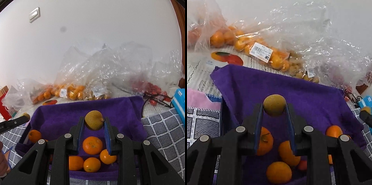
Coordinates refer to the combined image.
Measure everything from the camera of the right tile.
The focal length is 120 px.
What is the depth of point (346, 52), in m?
0.301
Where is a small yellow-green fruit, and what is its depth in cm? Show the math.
Location: (274, 104)
Endpoints: (274, 94), (274, 116)
Size in pixels = 116 − 94 = 22 px
Real size ≈ 2.3 cm
Depth = focal length × real size / size in pixels = 120 × 2.3 / 22 = 12.5 cm
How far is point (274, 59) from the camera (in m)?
0.313
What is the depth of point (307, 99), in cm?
28.7
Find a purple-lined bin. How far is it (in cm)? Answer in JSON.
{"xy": [315, 102], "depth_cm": 29.2}
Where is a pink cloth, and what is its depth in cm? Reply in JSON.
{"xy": [197, 98], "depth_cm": 16.5}
